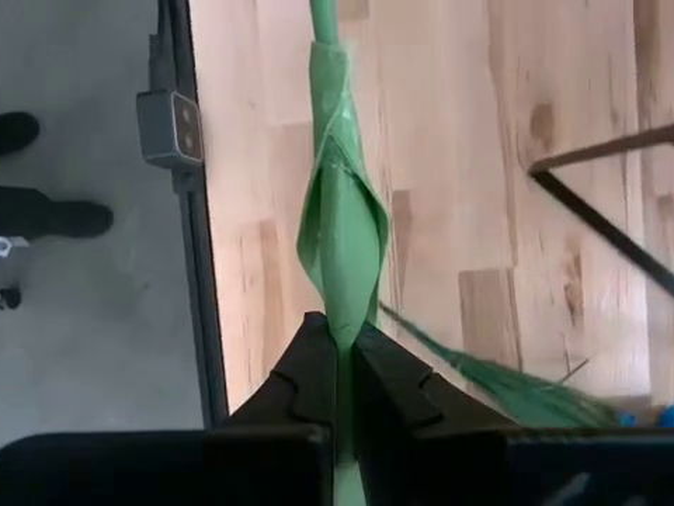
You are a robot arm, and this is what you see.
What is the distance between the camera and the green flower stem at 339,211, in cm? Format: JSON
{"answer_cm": 8.7}
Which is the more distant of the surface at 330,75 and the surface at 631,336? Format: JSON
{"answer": "surface at 631,336"}
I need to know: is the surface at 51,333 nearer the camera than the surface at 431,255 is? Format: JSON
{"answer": false}
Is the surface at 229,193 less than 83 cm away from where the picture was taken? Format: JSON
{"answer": true}
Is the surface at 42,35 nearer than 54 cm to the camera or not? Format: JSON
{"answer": false}
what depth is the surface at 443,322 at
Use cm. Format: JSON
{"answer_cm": 34.4}
